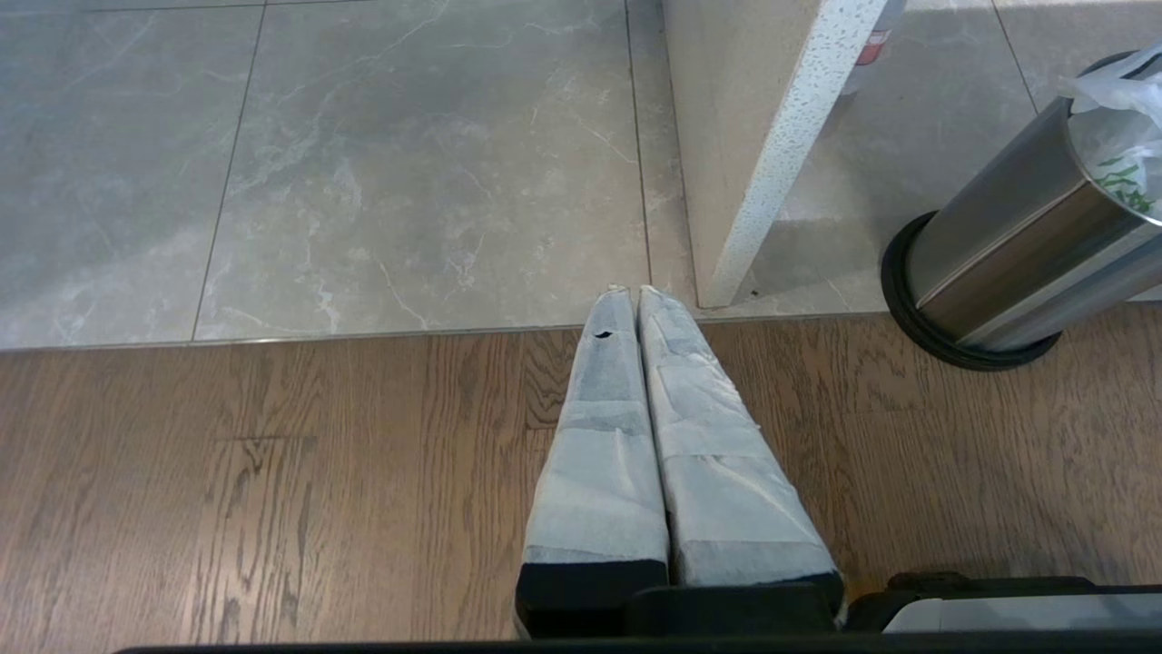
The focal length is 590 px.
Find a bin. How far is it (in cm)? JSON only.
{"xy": [1007, 255], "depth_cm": 61.8}
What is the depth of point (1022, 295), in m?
0.635
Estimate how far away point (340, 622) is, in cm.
68.2
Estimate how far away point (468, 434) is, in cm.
75.4
